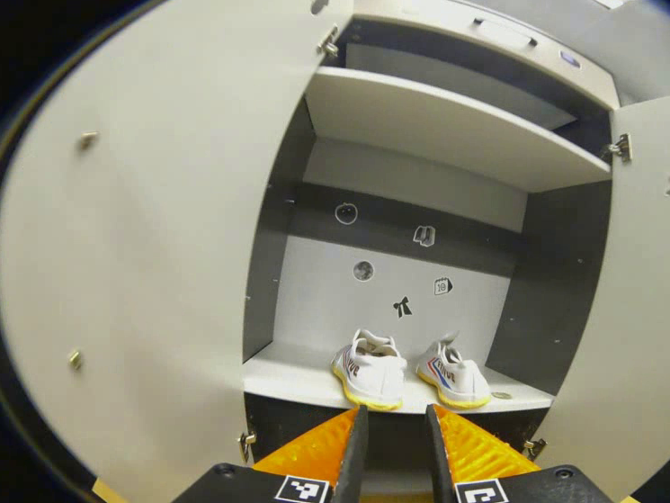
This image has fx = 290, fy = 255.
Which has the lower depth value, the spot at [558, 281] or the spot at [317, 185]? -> the spot at [558, 281]
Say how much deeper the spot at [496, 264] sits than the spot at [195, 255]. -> 13.9 inches
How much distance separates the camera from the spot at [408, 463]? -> 13.8 inches
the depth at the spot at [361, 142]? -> 21.9 inches
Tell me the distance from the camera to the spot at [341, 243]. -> 22.7 inches
